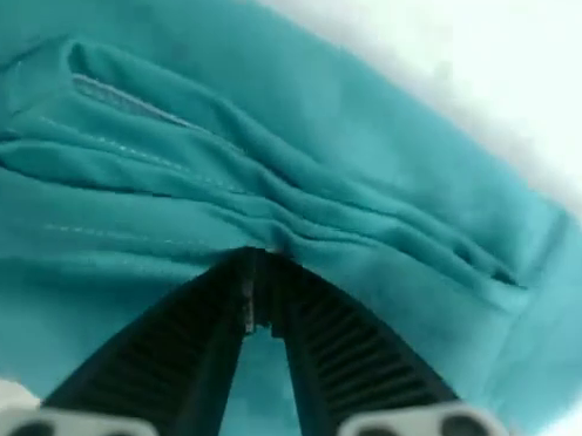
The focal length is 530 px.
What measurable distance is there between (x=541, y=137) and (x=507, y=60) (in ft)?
0.067

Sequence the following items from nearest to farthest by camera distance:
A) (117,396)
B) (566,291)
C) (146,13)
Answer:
(117,396) < (146,13) < (566,291)

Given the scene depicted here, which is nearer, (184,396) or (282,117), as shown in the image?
(184,396)

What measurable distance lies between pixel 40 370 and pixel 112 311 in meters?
0.025

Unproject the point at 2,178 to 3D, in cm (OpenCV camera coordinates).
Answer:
(-6.3, -0.9, 11.6)

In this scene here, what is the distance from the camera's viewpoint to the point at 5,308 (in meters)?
0.129

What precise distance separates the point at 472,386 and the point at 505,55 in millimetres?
83

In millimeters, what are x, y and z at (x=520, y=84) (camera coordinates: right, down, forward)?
(50, -29, 114)

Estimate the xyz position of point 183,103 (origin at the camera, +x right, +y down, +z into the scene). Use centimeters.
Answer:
(-2.4, -2.5, 11.5)

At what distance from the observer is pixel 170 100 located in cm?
11.5

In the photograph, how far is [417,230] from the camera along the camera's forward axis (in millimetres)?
126

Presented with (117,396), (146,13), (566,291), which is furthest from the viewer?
(566,291)

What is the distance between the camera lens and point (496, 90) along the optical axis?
114 millimetres

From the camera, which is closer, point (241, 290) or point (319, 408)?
point (319, 408)

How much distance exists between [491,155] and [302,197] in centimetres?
4.4

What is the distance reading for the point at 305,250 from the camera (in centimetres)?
12.6

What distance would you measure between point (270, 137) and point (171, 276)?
0.041 meters

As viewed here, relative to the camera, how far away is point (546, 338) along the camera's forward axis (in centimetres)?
13.6

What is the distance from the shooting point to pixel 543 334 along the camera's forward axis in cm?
13.6

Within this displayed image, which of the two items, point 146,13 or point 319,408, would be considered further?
point 146,13

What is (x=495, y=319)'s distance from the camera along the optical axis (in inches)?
5.22

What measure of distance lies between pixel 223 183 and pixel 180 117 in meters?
0.018

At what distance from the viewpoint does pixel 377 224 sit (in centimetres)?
12.5
